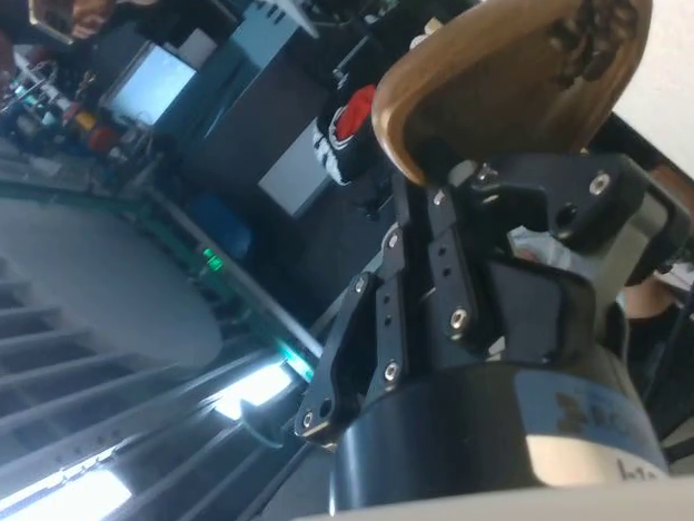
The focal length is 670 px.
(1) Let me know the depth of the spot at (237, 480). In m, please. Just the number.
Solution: 3.32
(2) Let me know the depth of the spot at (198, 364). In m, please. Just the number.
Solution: 3.90
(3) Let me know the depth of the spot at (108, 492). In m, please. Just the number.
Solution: 2.50
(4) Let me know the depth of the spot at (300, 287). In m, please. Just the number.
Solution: 5.20
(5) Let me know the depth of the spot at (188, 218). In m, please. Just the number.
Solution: 4.89
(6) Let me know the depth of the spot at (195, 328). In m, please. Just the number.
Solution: 4.20
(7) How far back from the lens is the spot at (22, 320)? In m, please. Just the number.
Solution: 3.25
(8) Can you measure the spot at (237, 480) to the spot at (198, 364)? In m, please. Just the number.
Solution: 0.82
